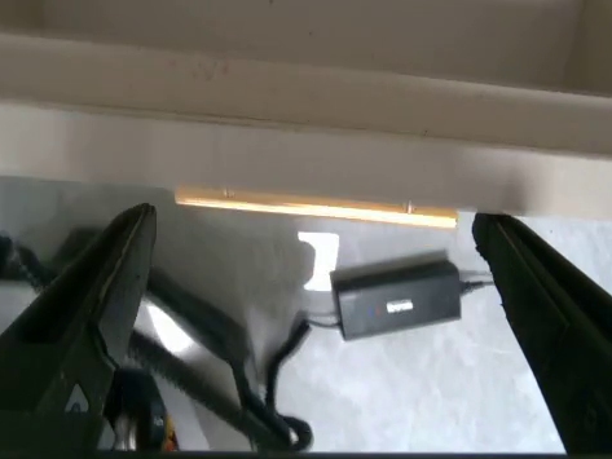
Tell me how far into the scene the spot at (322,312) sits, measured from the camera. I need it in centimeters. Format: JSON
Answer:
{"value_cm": 76.8}
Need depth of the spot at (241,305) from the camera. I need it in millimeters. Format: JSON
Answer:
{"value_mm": 748}
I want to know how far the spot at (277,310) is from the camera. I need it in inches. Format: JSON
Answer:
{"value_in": 29.9}
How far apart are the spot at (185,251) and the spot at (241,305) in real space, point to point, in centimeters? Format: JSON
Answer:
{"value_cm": 14.0}
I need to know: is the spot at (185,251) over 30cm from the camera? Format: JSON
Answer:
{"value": true}
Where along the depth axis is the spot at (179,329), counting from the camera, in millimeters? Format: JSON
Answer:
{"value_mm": 463}
